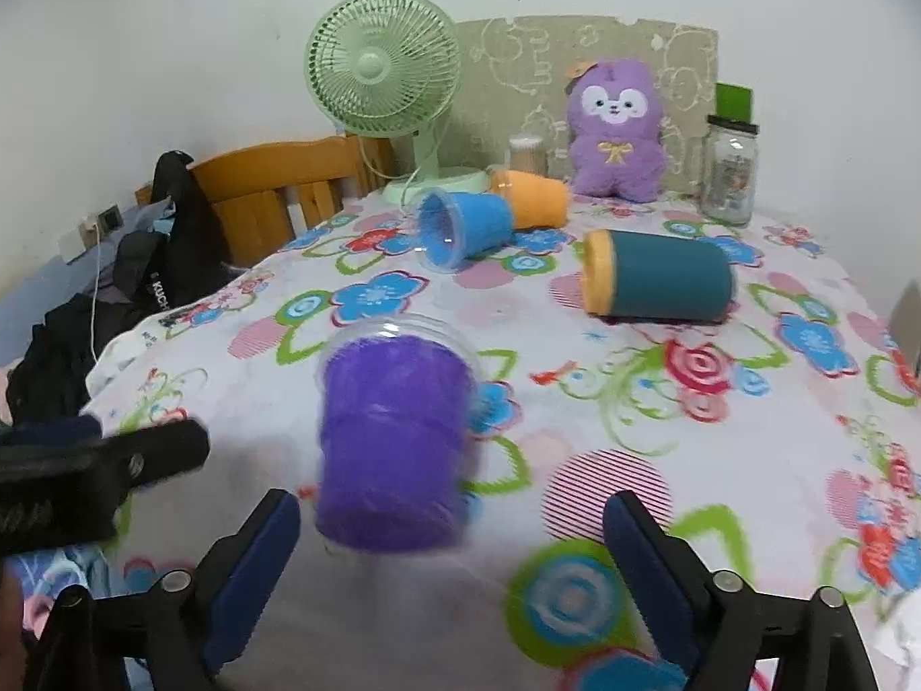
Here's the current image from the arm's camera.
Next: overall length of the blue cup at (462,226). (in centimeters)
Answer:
9.0
